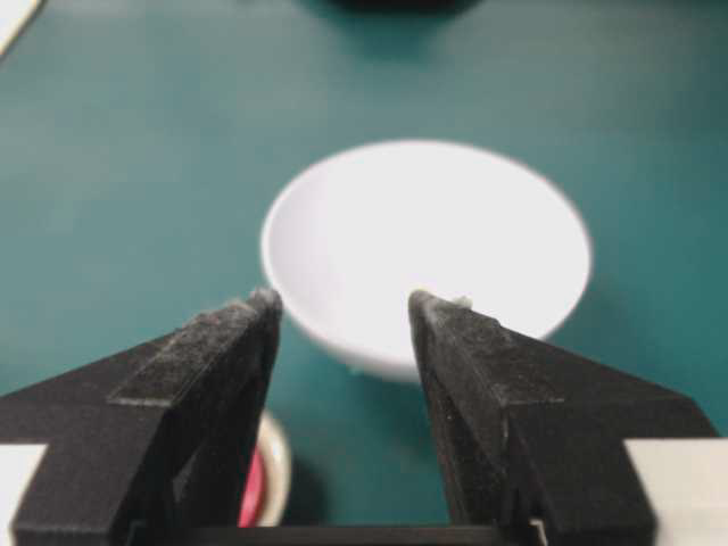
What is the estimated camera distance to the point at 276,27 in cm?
63.6

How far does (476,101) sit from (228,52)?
20.8cm

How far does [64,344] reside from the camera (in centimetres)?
39.0

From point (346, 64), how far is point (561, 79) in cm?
17.1

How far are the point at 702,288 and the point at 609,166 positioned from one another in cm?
11.8

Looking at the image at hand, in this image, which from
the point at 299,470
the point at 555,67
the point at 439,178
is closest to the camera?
the point at 299,470

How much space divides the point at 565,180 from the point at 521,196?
4.78 inches

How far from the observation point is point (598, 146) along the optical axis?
52.0 centimetres

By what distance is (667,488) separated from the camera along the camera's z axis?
75 millimetres

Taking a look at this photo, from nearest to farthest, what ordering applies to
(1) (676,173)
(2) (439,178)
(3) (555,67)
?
(2) (439,178)
(1) (676,173)
(3) (555,67)

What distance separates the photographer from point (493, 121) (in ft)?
1.773

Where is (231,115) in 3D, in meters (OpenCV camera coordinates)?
(-0.094, -0.123, 0.541)

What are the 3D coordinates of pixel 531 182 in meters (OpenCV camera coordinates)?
(0.088, -0.052, 0.379)

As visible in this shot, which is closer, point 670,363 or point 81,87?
point 670,363

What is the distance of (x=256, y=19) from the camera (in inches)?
25.42

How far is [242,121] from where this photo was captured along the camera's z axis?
53.6 centimetres

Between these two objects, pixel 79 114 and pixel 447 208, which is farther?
pixel 79 114

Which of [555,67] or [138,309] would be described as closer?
[138,309]

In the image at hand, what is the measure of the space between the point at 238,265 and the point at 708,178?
317 mm

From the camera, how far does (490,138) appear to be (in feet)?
1.723

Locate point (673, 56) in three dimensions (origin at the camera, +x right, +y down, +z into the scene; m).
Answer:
(0.261, -0.189, 0.613)

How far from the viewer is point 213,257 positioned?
436mm

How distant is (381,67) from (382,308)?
269mm
